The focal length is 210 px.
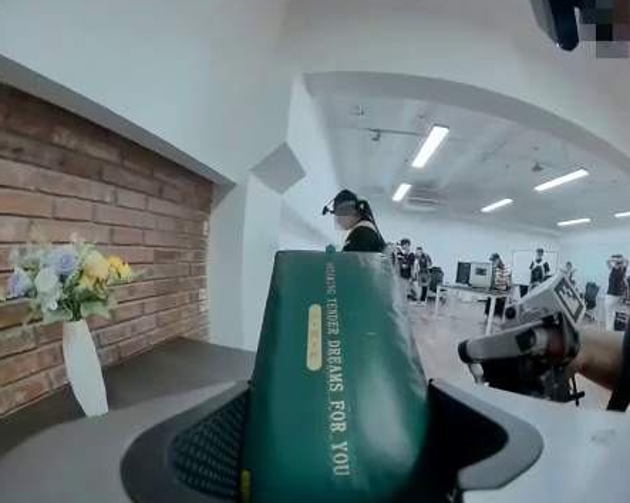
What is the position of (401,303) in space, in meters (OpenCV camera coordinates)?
(0.049, 0.029, 0.113)

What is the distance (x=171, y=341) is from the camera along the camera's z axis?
27.35 inches

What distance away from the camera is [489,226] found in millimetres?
4433

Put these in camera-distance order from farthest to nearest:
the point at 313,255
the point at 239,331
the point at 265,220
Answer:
the point at 265,220
the point at 239,331
the point at 313,255

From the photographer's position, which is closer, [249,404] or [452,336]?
[249,404]

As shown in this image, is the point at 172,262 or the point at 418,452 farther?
the point at 172,262

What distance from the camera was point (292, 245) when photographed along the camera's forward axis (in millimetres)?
2265

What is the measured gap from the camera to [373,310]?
10.8cm

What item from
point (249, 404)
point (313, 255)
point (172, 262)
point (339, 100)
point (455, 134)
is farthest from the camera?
point (455, 134)

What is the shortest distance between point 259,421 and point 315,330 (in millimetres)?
50

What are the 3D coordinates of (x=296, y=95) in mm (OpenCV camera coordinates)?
(-106, -787, 991)

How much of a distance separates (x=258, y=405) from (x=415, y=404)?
72 mm

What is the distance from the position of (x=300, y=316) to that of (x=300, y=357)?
22mm

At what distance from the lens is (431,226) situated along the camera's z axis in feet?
15.590

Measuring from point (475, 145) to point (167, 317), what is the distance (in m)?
4.352

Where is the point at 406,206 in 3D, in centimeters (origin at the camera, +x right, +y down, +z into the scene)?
(214.7, -111.6, 487.2)

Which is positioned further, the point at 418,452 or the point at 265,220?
the point at 265,220

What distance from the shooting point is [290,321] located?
0.107 meters

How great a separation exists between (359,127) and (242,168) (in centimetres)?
265.4

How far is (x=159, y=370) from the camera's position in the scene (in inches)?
19.52

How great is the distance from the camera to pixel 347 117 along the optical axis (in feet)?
9.049

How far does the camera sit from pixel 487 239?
4.428 metres

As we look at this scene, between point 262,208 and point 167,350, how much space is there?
2.511 ft
